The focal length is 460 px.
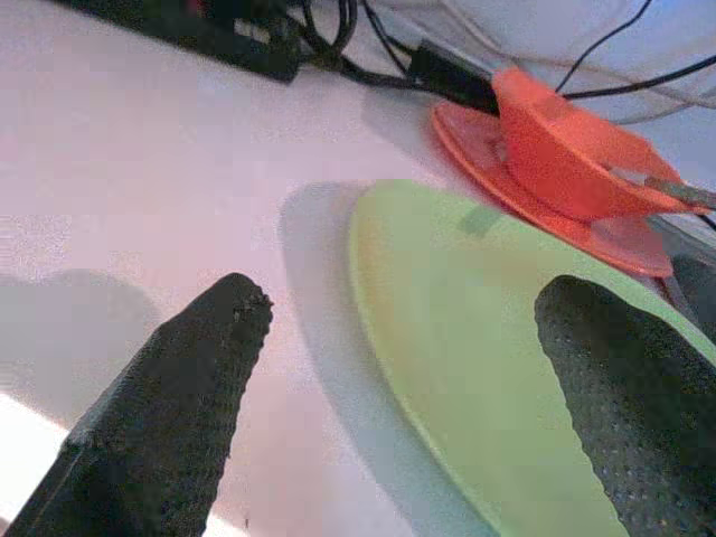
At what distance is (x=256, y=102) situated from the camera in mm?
292

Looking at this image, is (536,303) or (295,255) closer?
(536,303)

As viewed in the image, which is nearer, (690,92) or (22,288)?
(22,288)

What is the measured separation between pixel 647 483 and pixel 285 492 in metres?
0.091

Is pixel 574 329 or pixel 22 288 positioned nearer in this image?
pixel 574 329

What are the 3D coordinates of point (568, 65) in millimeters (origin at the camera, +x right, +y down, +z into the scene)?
(227, -227, 488)

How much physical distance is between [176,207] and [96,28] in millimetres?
162

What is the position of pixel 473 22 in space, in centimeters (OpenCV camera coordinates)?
(12.7, -28.2, 50.4)

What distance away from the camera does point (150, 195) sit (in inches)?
7.28

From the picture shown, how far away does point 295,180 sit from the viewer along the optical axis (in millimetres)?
236

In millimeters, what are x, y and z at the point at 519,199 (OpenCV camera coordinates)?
(119, -55, 340)

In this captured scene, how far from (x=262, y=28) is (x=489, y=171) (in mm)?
195

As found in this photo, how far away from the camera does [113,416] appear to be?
0.060 meters

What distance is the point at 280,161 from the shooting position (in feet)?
0.802

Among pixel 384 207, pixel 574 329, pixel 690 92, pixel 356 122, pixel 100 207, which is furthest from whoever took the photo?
pixel 690 92

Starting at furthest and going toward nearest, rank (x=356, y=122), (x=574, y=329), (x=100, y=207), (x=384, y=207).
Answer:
1. (x=356, y=122)
2. (x=384, y=207)
3. (x=100, y=207)
4. (x=574, y=329)

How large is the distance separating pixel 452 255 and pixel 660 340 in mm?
176

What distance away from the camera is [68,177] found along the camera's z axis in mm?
173

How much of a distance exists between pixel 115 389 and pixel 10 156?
0.154m

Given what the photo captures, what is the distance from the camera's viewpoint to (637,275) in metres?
0.356

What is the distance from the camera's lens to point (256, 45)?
308mm

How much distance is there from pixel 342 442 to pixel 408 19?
0.511 m

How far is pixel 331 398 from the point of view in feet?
0.487
